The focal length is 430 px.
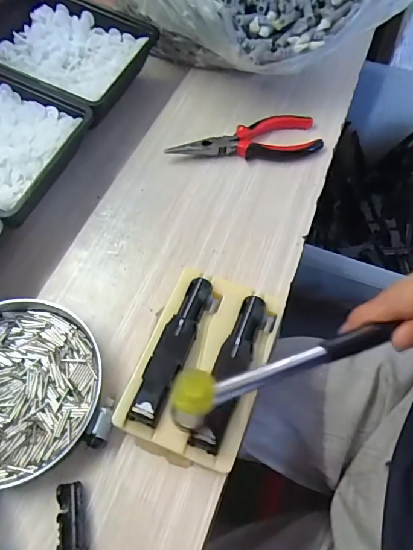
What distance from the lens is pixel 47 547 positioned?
27.5 cm

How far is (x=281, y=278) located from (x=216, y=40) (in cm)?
23.8

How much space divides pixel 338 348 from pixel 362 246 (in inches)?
15.64

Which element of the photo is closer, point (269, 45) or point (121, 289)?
point (121, 289)

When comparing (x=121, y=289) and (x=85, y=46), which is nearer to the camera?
(x=121, y=289)

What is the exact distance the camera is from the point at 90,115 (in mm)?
405

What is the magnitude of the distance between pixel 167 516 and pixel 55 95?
1.233 ft

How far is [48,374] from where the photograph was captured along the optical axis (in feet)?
1.078

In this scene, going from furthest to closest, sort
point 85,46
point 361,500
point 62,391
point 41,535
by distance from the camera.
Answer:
1. point 85,46
2. point 361,500
3. point 62,391
4. point 41,535

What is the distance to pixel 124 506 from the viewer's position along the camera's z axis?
294 millimetres

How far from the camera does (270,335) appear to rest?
13.17 inches

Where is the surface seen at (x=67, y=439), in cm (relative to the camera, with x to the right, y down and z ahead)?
(-9.9, 11.7, 30.3)

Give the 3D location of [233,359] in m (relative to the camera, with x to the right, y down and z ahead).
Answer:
(0.020, 0.062, 0.317)

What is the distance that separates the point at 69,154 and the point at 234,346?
0.792ft

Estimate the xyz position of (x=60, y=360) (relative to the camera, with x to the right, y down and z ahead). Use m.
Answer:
(-0.114, 0.066, 0.333)

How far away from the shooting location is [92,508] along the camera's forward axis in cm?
29.1

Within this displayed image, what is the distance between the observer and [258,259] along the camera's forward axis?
15.45 inches

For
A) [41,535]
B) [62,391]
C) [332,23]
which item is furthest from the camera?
[332,23]

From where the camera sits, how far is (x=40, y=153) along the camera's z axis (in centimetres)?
39.5

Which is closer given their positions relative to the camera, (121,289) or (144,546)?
(144,546)

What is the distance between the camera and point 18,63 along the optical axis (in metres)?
0.454

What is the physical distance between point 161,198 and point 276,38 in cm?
20.5

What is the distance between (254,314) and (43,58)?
1.209 feet
